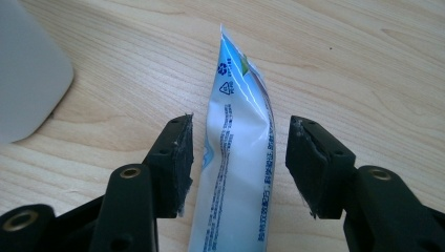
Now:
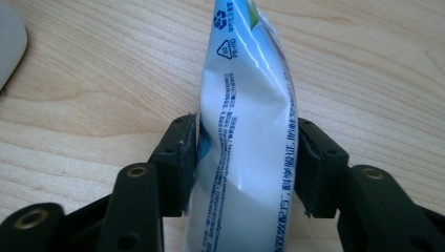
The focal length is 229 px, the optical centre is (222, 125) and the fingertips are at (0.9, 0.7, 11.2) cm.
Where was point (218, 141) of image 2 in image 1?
[219, 152]
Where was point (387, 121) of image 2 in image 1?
[347, 142]
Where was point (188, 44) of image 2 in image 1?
[195, 82]
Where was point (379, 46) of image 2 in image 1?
[338, 87]
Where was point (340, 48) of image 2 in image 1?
[310, 87]
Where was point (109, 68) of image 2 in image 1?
[134, 99]
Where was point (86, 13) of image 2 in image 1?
[118, 57]
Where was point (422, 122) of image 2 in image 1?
[373, 143]
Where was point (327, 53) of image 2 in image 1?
[300, 90]
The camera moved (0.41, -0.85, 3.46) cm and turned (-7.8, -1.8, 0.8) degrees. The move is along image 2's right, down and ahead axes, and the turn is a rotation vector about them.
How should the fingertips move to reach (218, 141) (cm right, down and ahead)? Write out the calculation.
In image 1: (219, 152)
Lens distortion: small
Corrected for the turn = (219, 152) rotated by (7.8, 1.8, -0.8) degrees = (226, 121)
Disparity in y = 121 - 141 = -20 px
Pixels from centre = 121 - 125 = -4 px
Depth = (focal length · move down - pixels from centre · move ahead) / disparity = (229 · (-0.85) - (-4) · 3.46) / (-20) = (-194.65 - (-13.84)) / (-20) = -180.81 / (-20) = 9.0 cm
Right of the camera = (x - centre x) · depth / focal length = (218 - 222) · 9.0 / 229 = -0.2 cm
Down from the camera = (y - centre y) · depth / focal length = (141 - 125) · 9.0 / 229 = 0.6 cm
From the fingertips = (right, down, depth) - fingertips = (-0.2, 0.6, 9.0) - (0.9, 0.7, 11.2) = (-1.1, -0.1, -2.2) cm
Would the fingertips close on that exact spot? yes
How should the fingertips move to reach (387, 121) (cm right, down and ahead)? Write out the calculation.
In image 1: (347, 142)
Lens distortion: small
Corrected for the turn = (347, 142) rotated by (7.8, 1.8, -0.8) degrees = (356, 109)
Disparity in x = 356 - 387 = -31 px
Pixels from centre = 356 - 222 = 134 px
Depth = (focal length · move right - pixels from centre · move ahead) / disparity = (229 · 0.41 - 134 · 3.46) / (-31) = (93.89 - 463.64) / (-31) = -369.75 / (-31) = 11.9 cm
Right of the camera = (x - centre x) · depth / focal length = (387 - 222) · 11.9 / 229 = 8.6 cm
Down from the camera = (y - centre y) · depth / focal length = (121 - 125) · 11.9 / 229 = -0.2 cm
From the fingertips = (right, down, depth) - fingertips = (8.6, -0.2, 11.9) - (0.9, 0.7, 11.2) = (7.7, -0.9, 0.7) cm
Would the fingertips close on that exact spot? no
